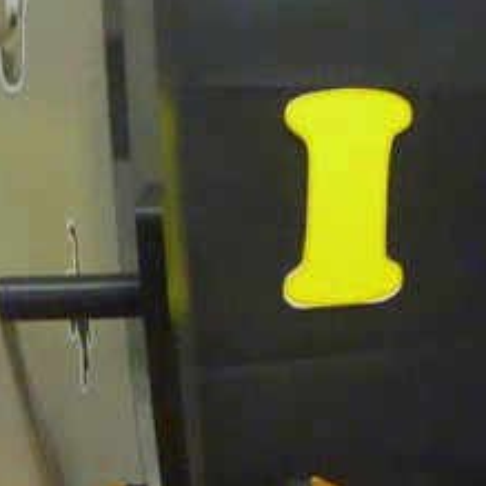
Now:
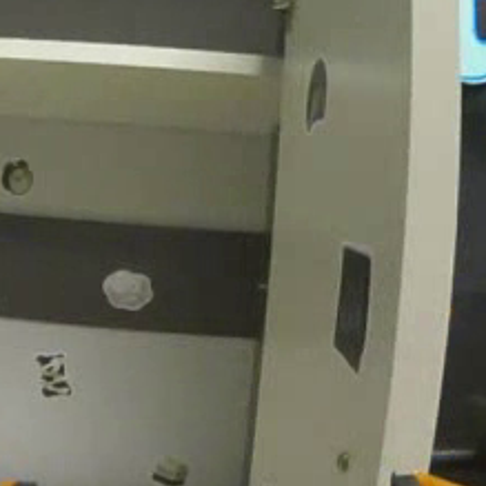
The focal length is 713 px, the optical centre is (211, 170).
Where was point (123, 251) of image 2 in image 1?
hidden
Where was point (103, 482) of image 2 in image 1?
hidden
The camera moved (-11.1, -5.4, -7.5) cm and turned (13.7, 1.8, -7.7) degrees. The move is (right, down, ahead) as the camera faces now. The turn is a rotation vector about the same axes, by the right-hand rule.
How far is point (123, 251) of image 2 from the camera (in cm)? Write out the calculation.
Match in image 1: hidden, so can't triangulate
Depth ≈ 69.2 cm
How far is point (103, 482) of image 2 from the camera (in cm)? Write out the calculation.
Match in image 1: hidden, so can't triangulate
Depth ≈ 66.3 cm
